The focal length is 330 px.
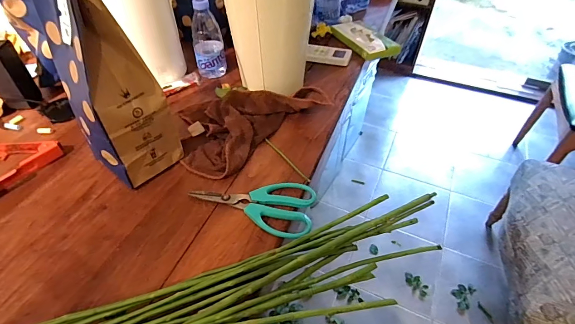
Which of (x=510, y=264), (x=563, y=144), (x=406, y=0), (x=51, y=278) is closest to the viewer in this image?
(x=51, y=278)

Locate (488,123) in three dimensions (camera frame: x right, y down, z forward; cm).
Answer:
(105.1, -20.3, 181.6)

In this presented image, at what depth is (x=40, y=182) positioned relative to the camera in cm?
51.6

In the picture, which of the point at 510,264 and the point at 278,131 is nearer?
the point at 278,131

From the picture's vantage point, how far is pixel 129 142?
454 mm

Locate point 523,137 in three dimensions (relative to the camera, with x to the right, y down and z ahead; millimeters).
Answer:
(1185, -124, 1752)

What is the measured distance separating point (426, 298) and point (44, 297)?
1120 mm

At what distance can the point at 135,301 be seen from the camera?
35.9 cm

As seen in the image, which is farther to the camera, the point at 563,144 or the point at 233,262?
the point at 563,144

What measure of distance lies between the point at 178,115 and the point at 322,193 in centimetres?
93.3

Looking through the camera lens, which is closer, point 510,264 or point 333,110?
point 333,110

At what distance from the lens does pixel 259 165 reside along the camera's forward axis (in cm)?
54.3

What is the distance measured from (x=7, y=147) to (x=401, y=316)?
1.14 metres

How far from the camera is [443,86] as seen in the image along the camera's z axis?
2.03 metres

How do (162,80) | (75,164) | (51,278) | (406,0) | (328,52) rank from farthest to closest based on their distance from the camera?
(406,0) > (328,52) > (162,80) > (75,164) > (51,278)

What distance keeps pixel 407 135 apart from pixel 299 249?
1.79m

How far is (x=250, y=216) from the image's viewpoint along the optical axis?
1.516 feet

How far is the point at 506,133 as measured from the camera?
174.4cm

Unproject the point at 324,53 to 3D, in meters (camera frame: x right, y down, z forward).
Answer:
(0.085, -0.252, 0.780)

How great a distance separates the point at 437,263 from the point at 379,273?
0.24 metres

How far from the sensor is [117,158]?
0.46 meters

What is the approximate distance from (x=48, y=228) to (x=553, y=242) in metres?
1.11

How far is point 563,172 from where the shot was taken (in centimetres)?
106.5
